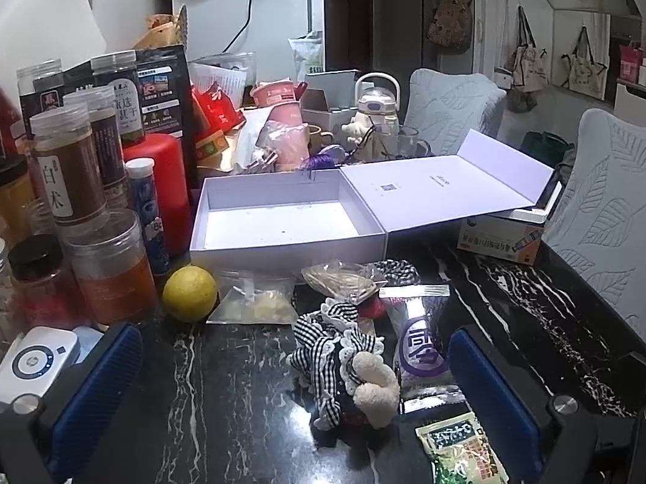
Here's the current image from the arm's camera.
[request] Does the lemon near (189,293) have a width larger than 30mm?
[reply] Yes.
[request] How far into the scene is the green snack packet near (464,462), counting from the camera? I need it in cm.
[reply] Approximately 20.4cm.
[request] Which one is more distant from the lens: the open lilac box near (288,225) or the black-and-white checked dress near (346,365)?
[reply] The open lilac box.
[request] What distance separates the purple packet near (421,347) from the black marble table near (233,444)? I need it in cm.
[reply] Approximately 16.8cm.
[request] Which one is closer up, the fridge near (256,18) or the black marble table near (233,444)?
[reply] The black marble table.
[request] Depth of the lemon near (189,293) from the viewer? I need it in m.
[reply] Approximately 0.348m.
